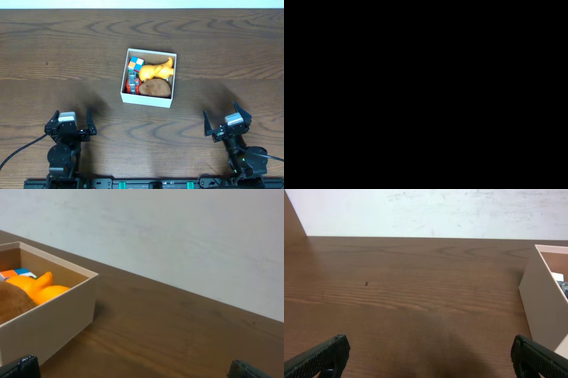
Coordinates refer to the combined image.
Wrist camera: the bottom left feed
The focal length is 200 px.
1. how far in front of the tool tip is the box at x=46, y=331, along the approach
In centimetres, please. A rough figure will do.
15 cm
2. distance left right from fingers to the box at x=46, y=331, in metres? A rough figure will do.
Left: 0.11 m
